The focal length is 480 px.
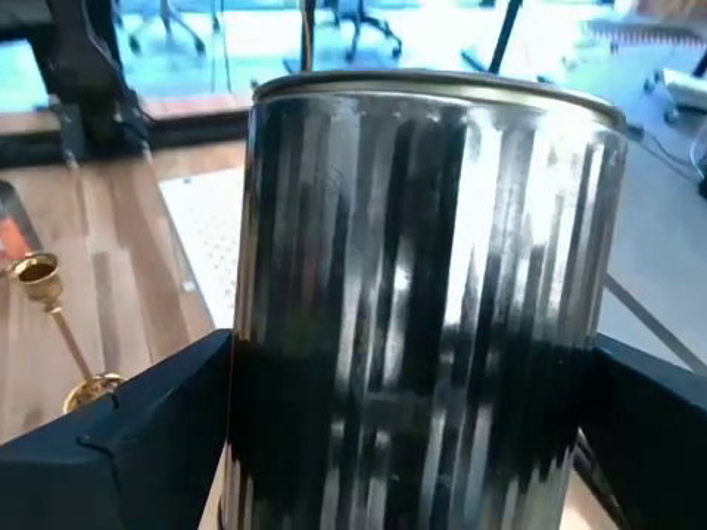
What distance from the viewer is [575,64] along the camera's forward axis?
3675 mm

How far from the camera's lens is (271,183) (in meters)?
0.078

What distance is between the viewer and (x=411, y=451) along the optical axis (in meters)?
0.071

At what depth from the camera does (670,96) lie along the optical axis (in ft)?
11.073

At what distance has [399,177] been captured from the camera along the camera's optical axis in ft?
0.220

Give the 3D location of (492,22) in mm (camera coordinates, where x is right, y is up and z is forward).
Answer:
(1180, 2053, 3987)

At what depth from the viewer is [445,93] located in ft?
0.215

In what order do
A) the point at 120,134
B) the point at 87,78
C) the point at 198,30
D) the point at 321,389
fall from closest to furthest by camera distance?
1. the point at 321,389
2. the point at 87,78
3. the point at 120,134
4. the point at 198,30

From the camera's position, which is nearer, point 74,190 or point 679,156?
point 74,190

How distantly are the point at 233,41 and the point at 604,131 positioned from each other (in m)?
3.562

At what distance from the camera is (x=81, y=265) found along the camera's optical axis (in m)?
0.600

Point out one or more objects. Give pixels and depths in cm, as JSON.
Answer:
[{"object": "squat silvery ribbed holder", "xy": [429, 280], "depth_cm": 6.8}]

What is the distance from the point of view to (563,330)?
2.98 inches

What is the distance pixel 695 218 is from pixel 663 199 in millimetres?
180

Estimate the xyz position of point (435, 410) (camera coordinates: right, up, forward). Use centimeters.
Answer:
(1.2, -2.2, 7.0)

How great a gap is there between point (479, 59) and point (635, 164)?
4.452ft

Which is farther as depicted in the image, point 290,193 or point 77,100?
point 77,100

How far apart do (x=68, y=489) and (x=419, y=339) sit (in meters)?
0.046
